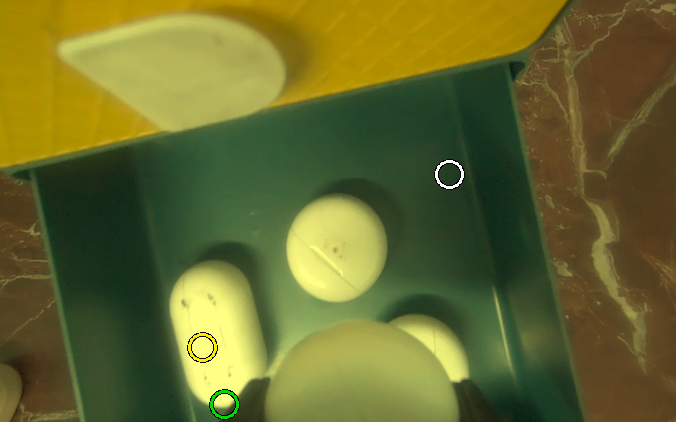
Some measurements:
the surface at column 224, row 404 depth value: 17 cm.
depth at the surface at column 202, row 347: 17 cm.
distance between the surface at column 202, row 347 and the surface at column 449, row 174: 15 cm.
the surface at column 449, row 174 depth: 18 cm.
